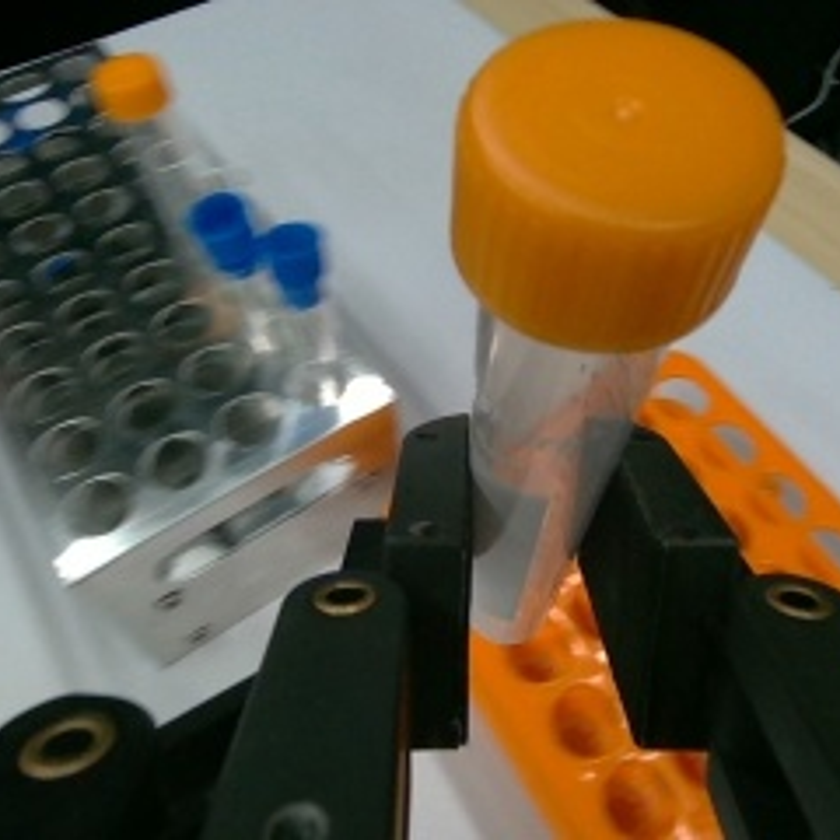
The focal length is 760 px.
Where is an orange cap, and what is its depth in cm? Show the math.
Position in the image: (127, 82)
Edges: (97, 96), (165, 79)
Apparent size = √((165 − 97)² + (96 − 79)²) = 70 px
Real size ≈ 2.1 cm
Depth = focal length × real size / apparent size = 760 × 2.1 / 70 = 22.8 cm
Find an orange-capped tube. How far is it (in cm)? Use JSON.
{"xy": [617, 162], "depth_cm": 4.1}
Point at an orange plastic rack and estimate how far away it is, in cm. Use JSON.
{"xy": [614, 789], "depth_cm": 19.1}
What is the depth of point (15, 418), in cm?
22.5
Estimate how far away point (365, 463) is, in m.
0.244
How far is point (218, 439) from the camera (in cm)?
21.9
